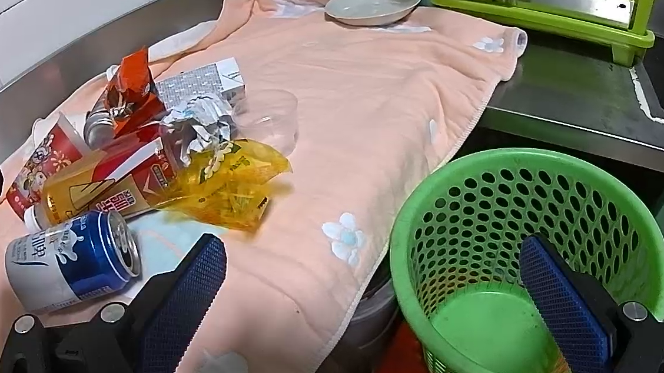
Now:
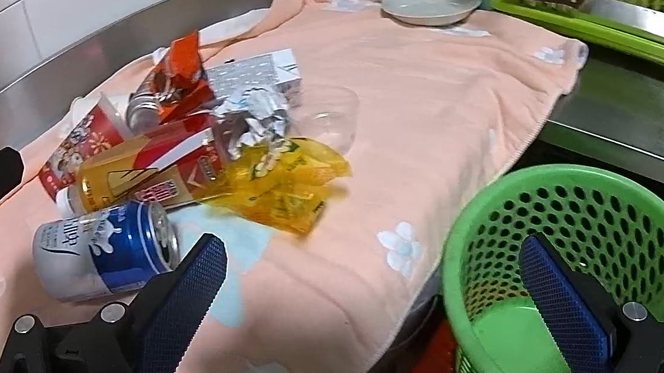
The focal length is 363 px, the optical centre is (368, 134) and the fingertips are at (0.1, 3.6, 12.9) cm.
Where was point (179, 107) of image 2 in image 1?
[131, 120]
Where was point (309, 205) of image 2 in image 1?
[254, 202]
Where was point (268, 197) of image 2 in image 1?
[215, 198]
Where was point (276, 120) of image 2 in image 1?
[221, 126]
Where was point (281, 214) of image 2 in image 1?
[228, 213]
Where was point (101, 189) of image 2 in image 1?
[64, 204]
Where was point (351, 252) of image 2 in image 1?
[297, 244]
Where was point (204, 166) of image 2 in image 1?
[156, 173]
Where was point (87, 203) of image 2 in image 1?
[52, 218]
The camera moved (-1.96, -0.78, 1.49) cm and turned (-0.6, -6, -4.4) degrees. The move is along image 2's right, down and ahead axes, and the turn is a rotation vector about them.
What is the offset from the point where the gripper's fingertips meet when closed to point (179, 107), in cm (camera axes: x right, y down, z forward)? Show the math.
In image 1: (131, 120)
Lens distortion: too large to triangulate
Depth ≈ 30.5 cm
Right of the camera ≈ -17.7 cm
Down from the camera ≈ -2.6 cm
From the fingertips = (right, down, depth) - fingertips = (-17.7, -2.6, 30.5) - (0.1, 3.6, 12.9) = (-17.8, -6.2, 17.6) cm
Between the fingers? no
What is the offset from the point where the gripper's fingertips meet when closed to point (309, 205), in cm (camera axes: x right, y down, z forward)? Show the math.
In image 1: (254, 202)
Lens distortion: too large to triangulate
Depth ≈ 25.6 cm
Right of the camera = (x - centre x) · depth / focal length = (309 - 368) · 25.6 / 363 = -4.2 cm
Down from the camera = (y - centre y) · depth / focal length = (205 - 134) · 25.6 / 363 = 5.0 cm
From the fingertips = (right, down, depth) - fingertips = (-4.2, 5.0, 25.6) - (0.1, 3.6, 12.9) = (-4.3, 1.4, 12.7) cm
Between the fingers? no
